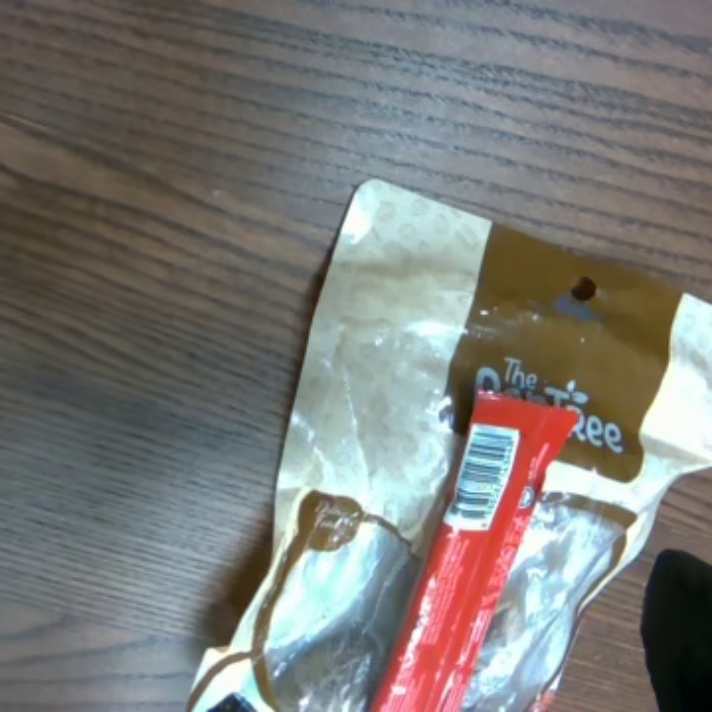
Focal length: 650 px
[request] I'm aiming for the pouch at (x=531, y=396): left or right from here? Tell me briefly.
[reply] Right, I think.
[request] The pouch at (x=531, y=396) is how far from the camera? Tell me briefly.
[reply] Around 19.8 cm.
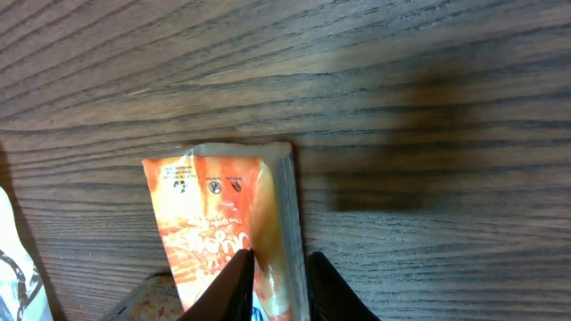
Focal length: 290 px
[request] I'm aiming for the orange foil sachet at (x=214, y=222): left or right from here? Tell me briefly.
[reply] Left, I think.
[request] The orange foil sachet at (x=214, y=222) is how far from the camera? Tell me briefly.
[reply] Around 10.5 cm.
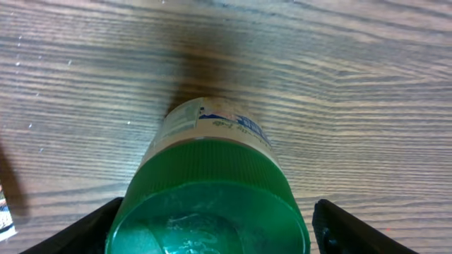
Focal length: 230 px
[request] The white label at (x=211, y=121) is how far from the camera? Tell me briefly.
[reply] Around 9.4 cm.
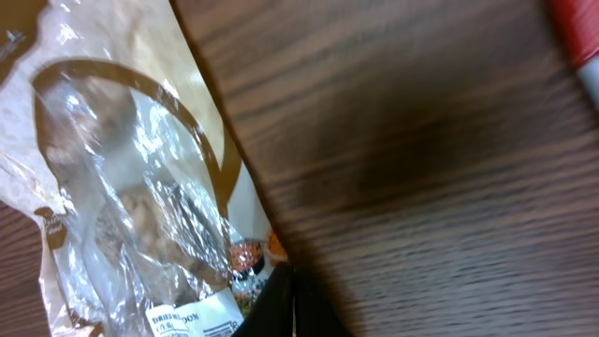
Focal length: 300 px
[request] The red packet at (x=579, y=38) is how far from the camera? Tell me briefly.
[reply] Around 7.9 cm.
